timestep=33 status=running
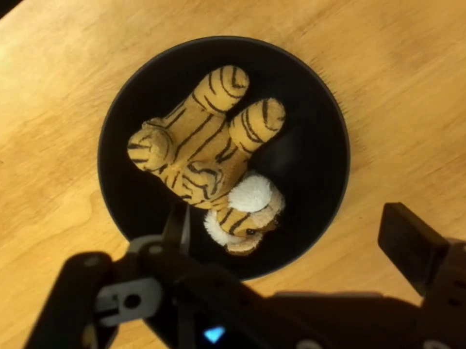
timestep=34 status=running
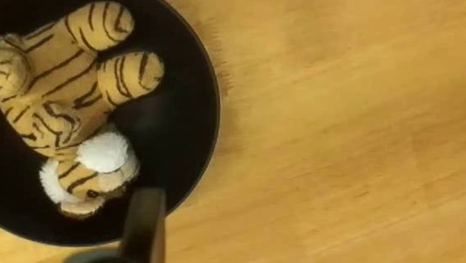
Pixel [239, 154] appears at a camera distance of 18in.
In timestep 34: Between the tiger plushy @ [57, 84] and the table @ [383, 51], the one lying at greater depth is the table.
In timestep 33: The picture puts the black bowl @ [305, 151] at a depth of 11in.
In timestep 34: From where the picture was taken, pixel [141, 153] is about 17in away.
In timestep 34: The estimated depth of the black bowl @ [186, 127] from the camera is 16in.
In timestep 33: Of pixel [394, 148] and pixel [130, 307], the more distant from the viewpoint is pixel [394, 148].
